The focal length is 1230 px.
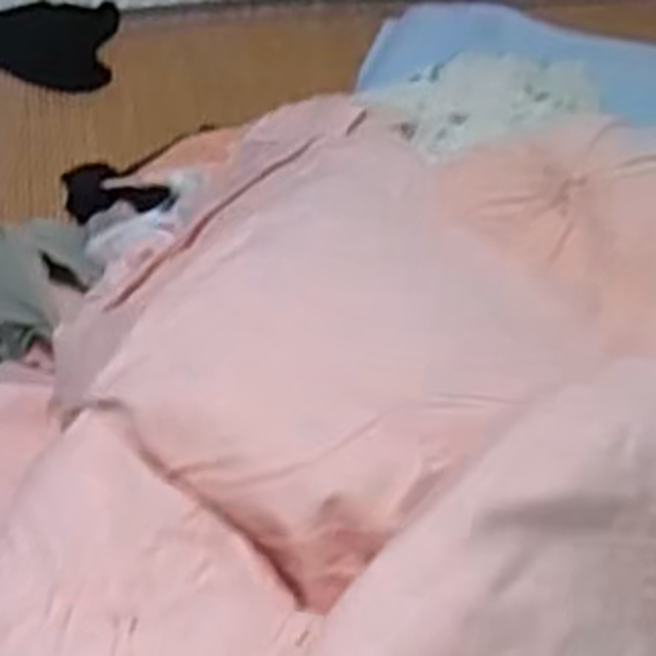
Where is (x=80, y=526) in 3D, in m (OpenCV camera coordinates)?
(-0.149, 0.120, 0.725)

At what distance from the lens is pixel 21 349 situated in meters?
1.142

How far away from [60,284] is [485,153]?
415 mm

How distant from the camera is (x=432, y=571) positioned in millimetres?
630

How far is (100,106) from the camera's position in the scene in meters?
1.577

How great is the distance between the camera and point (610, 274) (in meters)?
1.091

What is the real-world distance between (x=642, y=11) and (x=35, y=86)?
0.870 meters

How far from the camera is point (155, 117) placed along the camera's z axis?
1.568 metres

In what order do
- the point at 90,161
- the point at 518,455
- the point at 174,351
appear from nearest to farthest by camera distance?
the point at 518,455 → the point at 174,351 → the point at 90,161

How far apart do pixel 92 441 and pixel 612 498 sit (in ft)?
1.085

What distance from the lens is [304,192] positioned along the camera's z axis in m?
1.043

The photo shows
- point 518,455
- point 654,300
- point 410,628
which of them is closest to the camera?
point 410,628

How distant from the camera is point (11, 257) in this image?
3.795ft

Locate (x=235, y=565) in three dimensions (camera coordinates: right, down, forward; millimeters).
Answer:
(-58, 147, 759)

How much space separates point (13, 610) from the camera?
65.9 centimetres

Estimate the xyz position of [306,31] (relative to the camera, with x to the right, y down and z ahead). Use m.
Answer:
(-0.031, -0.408, 1.700)

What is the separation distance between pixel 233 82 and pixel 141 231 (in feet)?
1.596

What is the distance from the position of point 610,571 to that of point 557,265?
47.3 cm

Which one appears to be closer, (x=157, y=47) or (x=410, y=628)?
(x=410, y=628)

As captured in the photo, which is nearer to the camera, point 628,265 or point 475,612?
point 475,612

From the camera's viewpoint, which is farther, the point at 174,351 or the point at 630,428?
the point at 174,351

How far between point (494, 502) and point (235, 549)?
18.3 centimetres

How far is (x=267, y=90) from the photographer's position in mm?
1619
